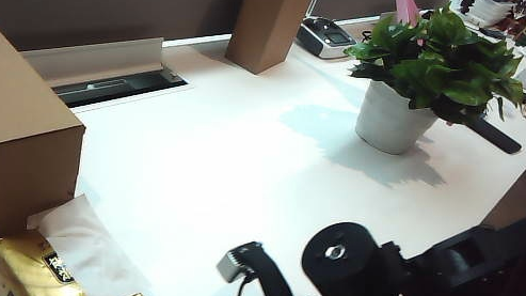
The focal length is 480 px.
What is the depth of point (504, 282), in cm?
36.7
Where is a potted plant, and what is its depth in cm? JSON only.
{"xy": [432, 67], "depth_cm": 85.2}
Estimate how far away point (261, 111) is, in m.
0.992
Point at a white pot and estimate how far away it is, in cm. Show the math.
Location: (389, 126)
Endpoints: (362, 105), (417, 137)
Span in pixels = √((417 - 362)² + (137 - 105)²) = 64 px
Real span ≈ 12.4 cm
Distance from the camera = focal length · real span / span in pixels = 480 · 12.4 / 64 = 93.0 cm
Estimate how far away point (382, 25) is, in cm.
96.6
